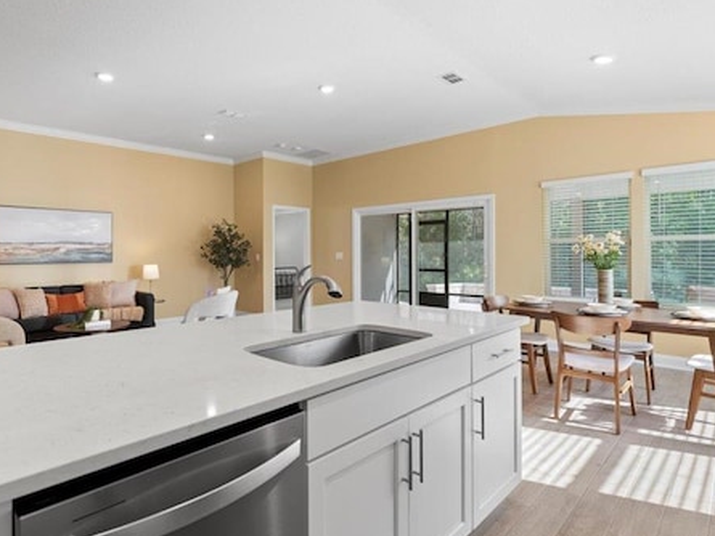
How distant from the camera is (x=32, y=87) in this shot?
13.6 feet

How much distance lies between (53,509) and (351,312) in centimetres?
181

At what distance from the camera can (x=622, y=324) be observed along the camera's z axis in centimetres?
326

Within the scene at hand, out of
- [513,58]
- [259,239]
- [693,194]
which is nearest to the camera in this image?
[513,58]

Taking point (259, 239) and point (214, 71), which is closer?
point (214, 71)

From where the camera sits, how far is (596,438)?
318cm

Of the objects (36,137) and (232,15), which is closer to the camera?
(232,15)

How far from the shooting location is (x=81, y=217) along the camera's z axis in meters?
5.94

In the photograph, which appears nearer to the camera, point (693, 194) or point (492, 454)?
point (492, 454)

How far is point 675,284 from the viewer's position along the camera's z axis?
4.93 meters

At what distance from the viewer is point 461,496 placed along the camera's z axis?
71.9 inches

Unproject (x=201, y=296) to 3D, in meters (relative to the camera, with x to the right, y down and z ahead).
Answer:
(-2.60, 0.45, 7.39)

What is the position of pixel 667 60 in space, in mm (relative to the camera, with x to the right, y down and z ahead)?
(2359, -1609, 3684)

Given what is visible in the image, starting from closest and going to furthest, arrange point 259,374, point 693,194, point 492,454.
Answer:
point 259,374 < point 492,454 < point 693,194

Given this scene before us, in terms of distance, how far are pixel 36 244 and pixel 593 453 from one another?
6.28m

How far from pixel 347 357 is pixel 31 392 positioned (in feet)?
4.09

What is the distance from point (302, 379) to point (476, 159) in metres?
5.42

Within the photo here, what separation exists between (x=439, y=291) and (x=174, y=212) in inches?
167

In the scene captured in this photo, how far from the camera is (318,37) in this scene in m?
3.37

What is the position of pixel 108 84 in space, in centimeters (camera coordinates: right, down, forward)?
(-240, -177, 411)

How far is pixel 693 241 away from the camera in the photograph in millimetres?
4815

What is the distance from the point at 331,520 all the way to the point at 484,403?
3.00 ft

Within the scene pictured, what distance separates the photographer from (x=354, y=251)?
24.4 feet
